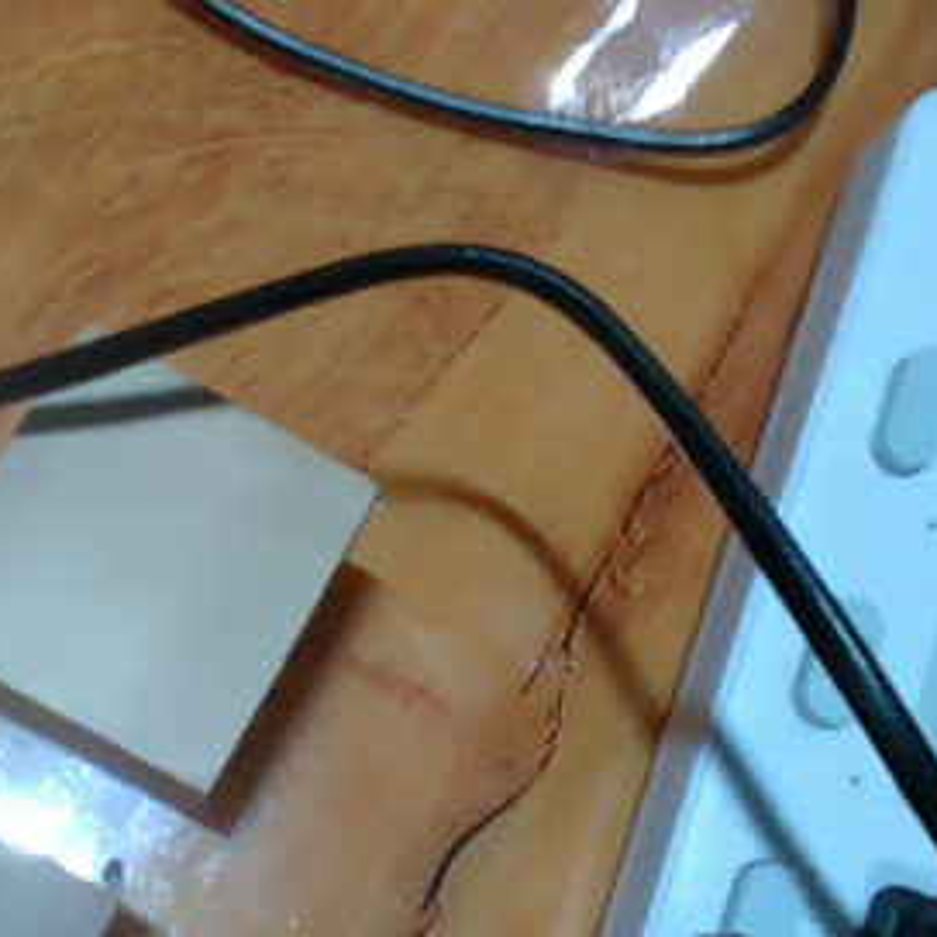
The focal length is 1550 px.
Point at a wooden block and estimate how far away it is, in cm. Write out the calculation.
Position in the image: (142, 556)
Edge pixels: (50, 714), (228, 403)
Apparent size = sqrt((228 - 50)**2 + (714 - 403)**2) = 358 px
Real size ~ 5.3 cm
Distance from the camera = focal length * real size / apparent size = 1550 * 5.3 / 358 = 22.9 cm
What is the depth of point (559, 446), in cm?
29.0
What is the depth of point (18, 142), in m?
0.293
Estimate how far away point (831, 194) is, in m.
0.313
